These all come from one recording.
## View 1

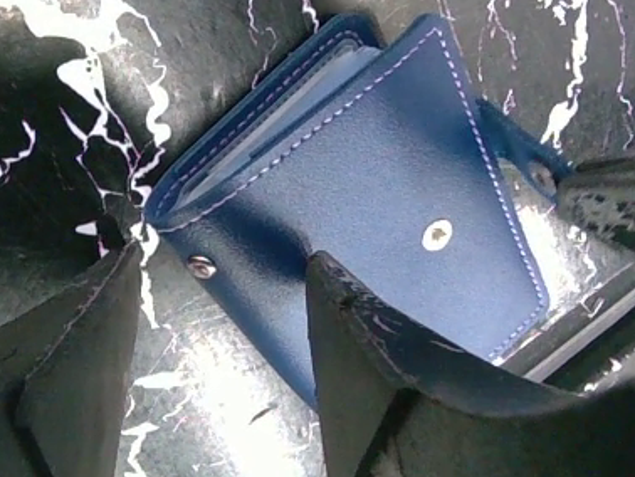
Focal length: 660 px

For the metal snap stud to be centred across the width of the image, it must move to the right.
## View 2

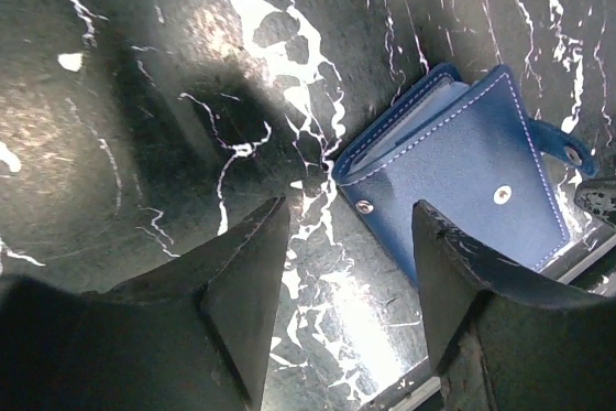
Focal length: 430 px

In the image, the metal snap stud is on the right.
